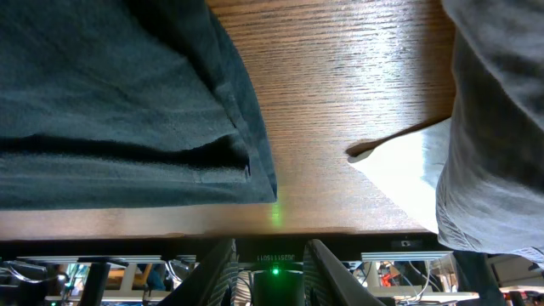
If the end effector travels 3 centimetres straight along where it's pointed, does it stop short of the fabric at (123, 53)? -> nope
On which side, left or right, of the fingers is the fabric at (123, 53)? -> left
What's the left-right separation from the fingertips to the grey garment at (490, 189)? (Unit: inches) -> right by 2.6
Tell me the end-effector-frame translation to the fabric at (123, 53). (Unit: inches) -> left by 1.7, up by 2.5, forward by 0.6
